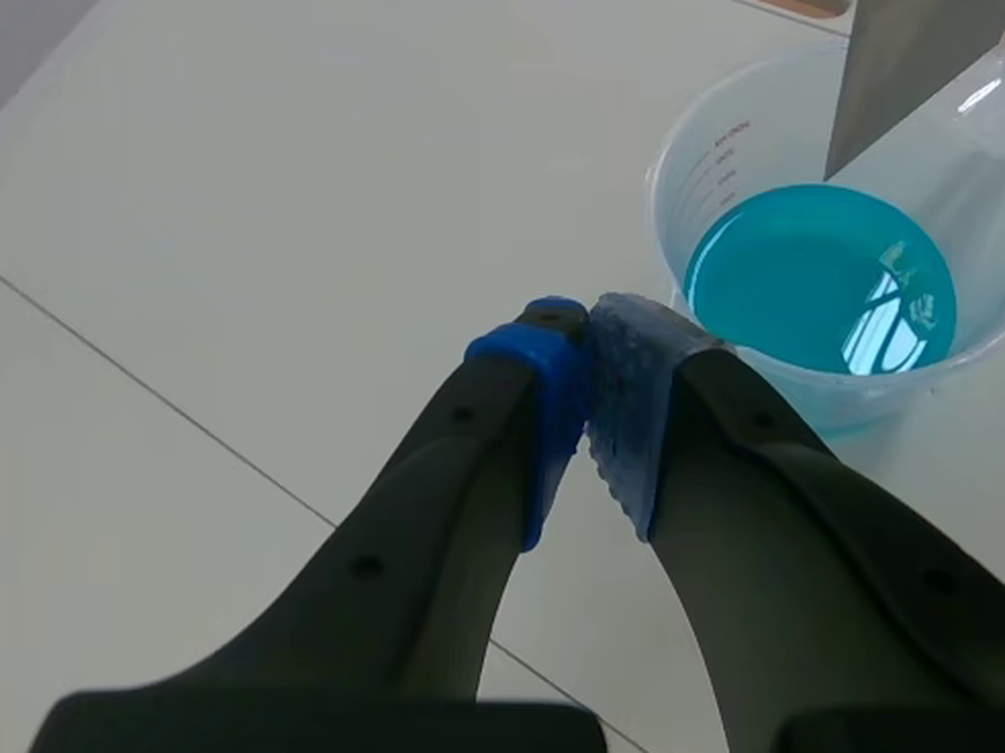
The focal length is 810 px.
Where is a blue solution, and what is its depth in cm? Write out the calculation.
Position in the image: (816, 276)
Edges: (703, 237), (957, 321)
Span in pixels = sqrt((957 - 703)^2 + (321 - 237)^2) = 268 px
Real span ≈ 7.9 cm
Depth = focal length * real span / span in pixels = 810 * 7.9 / 268 = 23.9 cm
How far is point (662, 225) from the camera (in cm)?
21.5
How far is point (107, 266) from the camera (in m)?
0.33
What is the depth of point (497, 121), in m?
0.32
